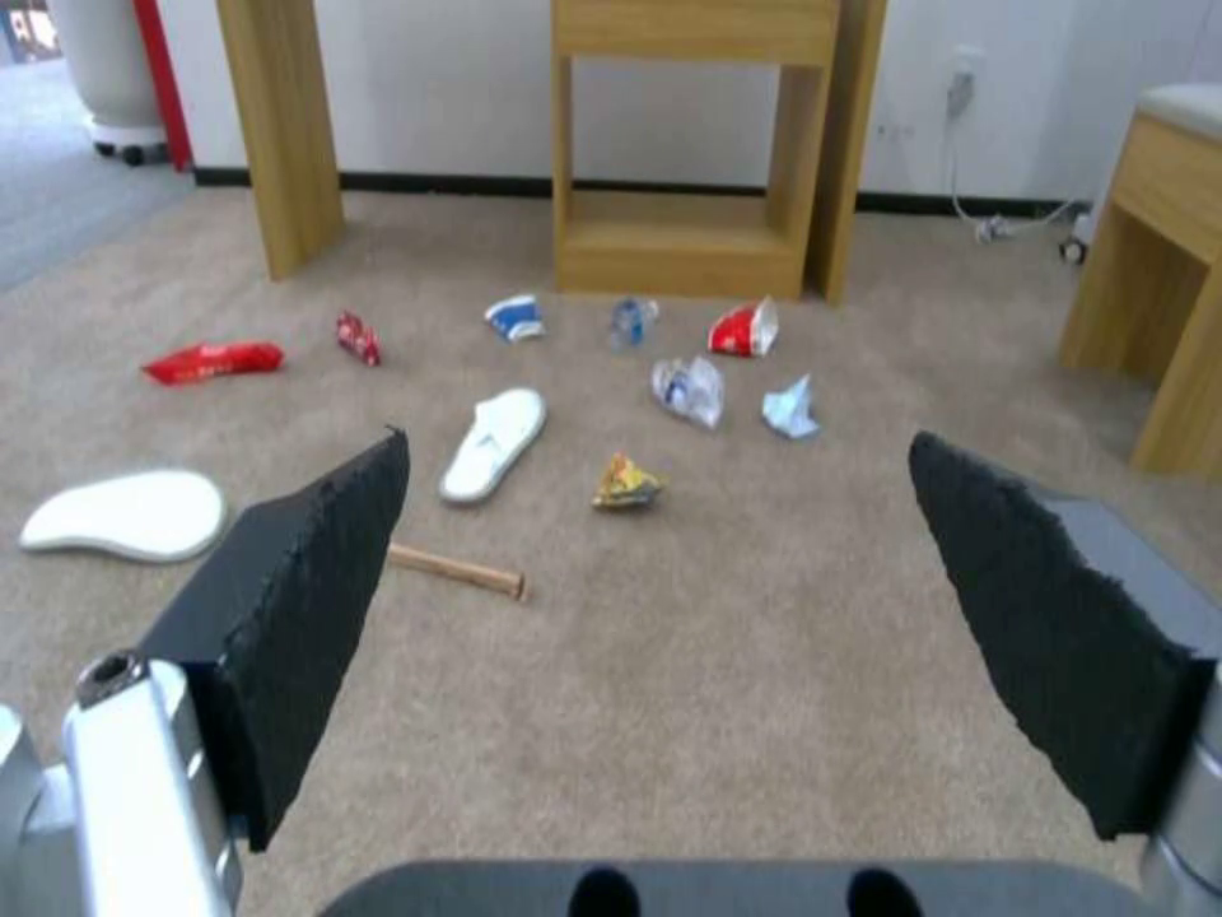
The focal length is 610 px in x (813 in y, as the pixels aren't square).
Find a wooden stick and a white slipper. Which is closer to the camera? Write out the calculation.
Wooden stick: at (456, 568), depth ≈ 78.6 cm
White slipper: at (511, 418), depth ≈ 100.7 cm
Compare the depths: 78.6 < 100.7
Closer: wooden stick
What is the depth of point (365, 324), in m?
1.29
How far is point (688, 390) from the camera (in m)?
1.03
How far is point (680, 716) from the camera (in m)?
0.65
